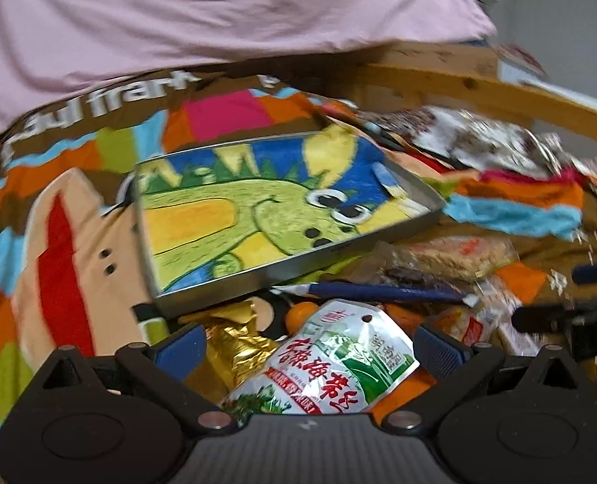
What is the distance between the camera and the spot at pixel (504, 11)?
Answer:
About 183.3 centimeters.
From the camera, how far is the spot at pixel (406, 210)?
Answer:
About 40.2 centimeters.
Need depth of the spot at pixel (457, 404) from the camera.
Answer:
About 6.2 centimeters.
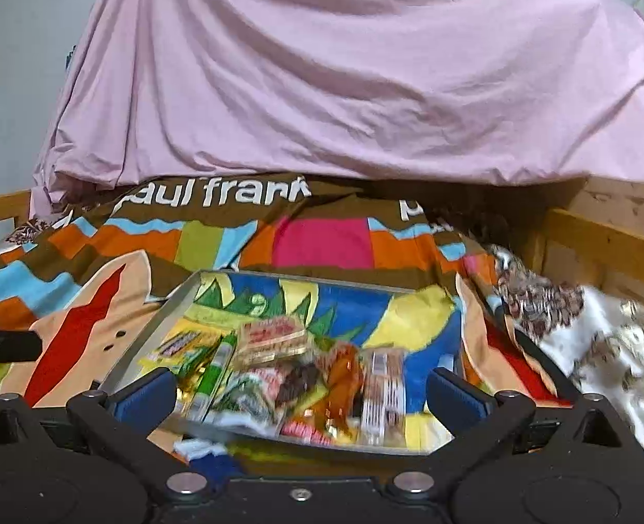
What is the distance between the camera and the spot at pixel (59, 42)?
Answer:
About 92.0 centimeters.
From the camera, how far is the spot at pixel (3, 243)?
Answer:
About 54.2 centimeters.
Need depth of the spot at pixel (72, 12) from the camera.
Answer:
About 89.0 centimeters.
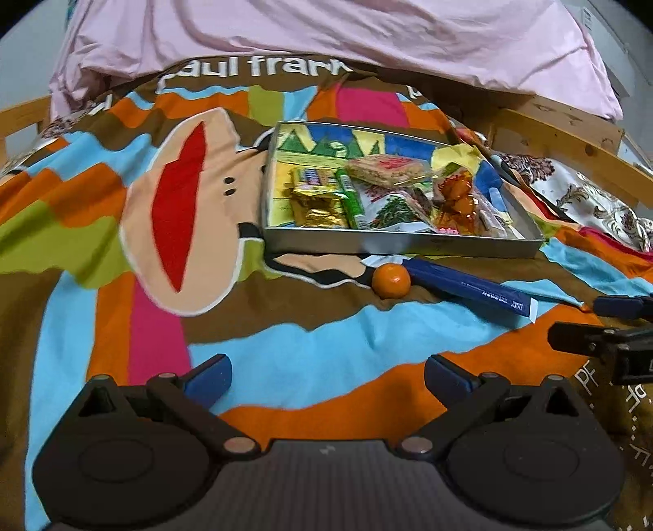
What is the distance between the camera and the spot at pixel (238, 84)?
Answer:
About 42.3 centimeters.
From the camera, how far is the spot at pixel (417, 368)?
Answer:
About 18.3 centimeters.
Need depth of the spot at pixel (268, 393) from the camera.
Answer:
About 16.0 centimeters.
